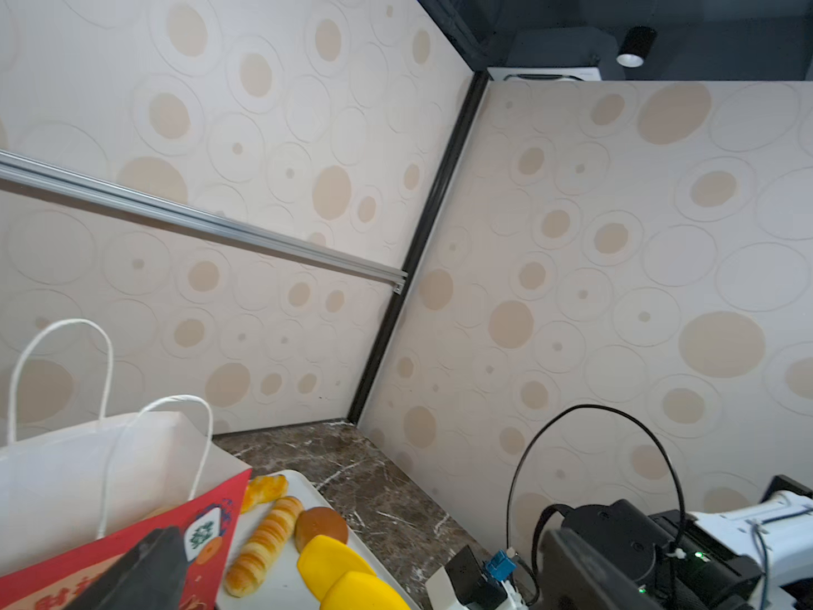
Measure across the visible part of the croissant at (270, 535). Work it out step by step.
Actual size ≈ 18.4 cm
Opposite edges: (233, 595), (294, 497)
Apparent size = √((294 − 233)² + (595 − 497)²) = 115 px
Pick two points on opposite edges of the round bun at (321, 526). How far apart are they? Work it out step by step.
Actual size ≈ 8.9 cm
Opposite edges: (295, 531), (346, 522)
Apparent size = √((346 − 295)² + (531 − 522)²) = 52 px
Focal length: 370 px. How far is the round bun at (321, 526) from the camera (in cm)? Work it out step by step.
Depth = focal length × actual size ÷ apparent size = 370 × 8.9 ÷ 52 = 63.3 cm
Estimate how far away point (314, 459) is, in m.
0.874
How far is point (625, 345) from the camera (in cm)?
71.6
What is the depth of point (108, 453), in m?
0.340
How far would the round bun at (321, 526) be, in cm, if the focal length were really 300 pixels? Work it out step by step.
Depth = focal length × actual size ÷ apparent size = 300 × 8.9 ÷ 52 = 51.3 cm
